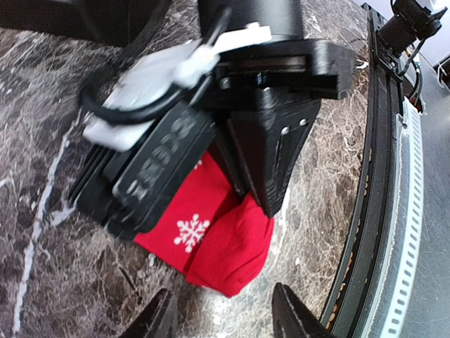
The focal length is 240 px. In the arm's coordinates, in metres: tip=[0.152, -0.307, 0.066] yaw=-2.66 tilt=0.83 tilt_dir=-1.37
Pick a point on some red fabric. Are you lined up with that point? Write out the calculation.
Red fabric: at (223, 255)
Spot straight below the gripper: (201, 286)
Error right in the image ≈ 0.012 m
Error up in the image ≈ 0.019 m
Image right, in the arm's axes = (cos(yaw), sin(yaw)) = (cos(-2.66), sin(-2.66)) = (-0.886, -0.463)
Image up, in the arm's axes = (-sin(yaw), cos(yaw)) = (0.463, -0.886)
Move = error right × image right + error up × image up = 0.012 × (-0.886, -0.463) + 0.019 × (0.463, -0.886) = (-0.002, -0.022) m
Goal = tip + move = (0.152, -0.307) + (-0.002, -0.022) = (0.150, -0.329) m
Length of the move = √((-0.002)² + (-0.022)²) = 0.022 m
Lined up (within 0.02 m)? 0.022 ≥ 0.02, so no
